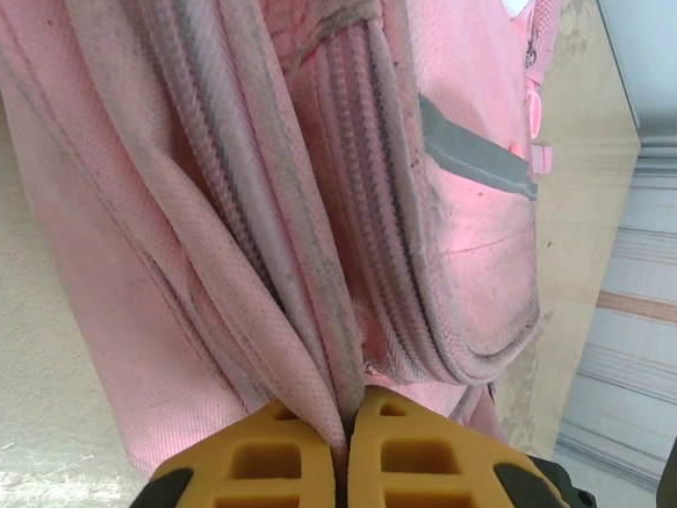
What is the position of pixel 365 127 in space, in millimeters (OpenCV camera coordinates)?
(5, -22, 78)

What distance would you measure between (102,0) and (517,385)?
0.505 m

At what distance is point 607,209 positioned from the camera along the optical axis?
2.002ft

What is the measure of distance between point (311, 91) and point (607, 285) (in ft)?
2.444

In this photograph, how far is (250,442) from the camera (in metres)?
0.072

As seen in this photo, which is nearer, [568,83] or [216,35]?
[216,35]

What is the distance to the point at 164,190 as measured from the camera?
3.11 inches

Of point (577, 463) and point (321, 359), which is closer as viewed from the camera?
point (321, 359)

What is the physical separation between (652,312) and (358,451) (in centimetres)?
73.1

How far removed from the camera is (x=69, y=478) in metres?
0.179

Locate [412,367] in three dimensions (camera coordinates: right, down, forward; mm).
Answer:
(16, 24, 95)

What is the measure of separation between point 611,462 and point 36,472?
0.684m

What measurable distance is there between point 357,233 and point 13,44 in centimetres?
6.9

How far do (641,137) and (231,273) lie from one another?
85.7 centimetres

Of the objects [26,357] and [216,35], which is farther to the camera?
[26,357]

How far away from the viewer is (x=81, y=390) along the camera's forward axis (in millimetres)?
177

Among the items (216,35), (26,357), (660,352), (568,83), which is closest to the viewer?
(216,35)

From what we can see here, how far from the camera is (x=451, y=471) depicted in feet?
0.218

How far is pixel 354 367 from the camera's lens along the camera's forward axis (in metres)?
0.079

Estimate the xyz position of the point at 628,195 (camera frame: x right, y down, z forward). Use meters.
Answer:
(0.465, -0.093, 0.719)

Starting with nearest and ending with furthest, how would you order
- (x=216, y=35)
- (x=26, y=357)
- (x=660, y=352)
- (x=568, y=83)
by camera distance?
(x=216, y=35) < (x=26, y=357) < (x=568, y=83) < (x=660, y=352)

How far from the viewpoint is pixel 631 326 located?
2.147ft

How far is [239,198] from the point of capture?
0.255 ft
